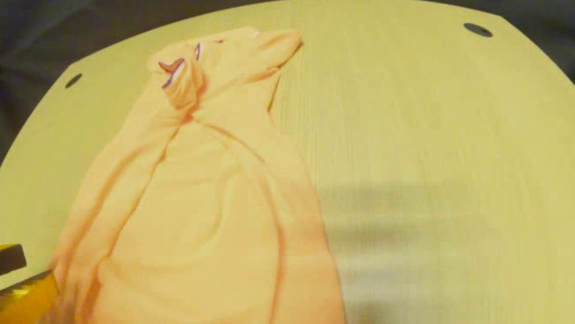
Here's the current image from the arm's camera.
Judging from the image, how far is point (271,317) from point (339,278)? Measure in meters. 0.05 meters
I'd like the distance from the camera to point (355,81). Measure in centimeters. 27 centimeters
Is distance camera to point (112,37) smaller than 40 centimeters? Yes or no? no
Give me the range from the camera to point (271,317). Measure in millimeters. 136 millimeters
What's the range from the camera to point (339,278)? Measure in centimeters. 15 centimeters
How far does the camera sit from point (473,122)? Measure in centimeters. 21 centimeters
